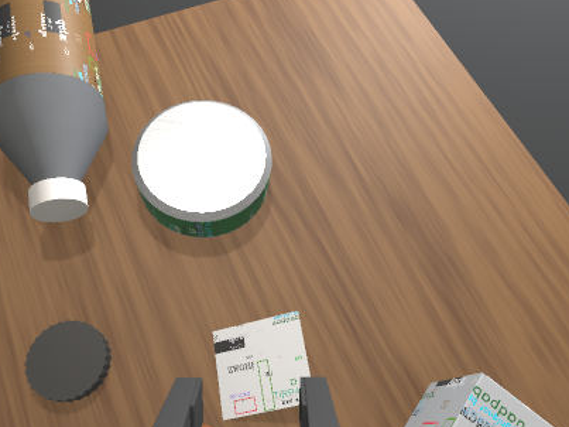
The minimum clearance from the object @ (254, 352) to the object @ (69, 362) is 5.7cm.
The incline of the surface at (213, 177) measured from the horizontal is 0°.
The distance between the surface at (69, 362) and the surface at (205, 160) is 13.3cm.
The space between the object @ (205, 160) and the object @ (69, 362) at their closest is 7.1cm.
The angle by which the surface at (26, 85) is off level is 4°.
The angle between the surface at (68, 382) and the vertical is 90°.
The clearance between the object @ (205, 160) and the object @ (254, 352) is 5.7cm.
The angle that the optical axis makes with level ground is 66°.
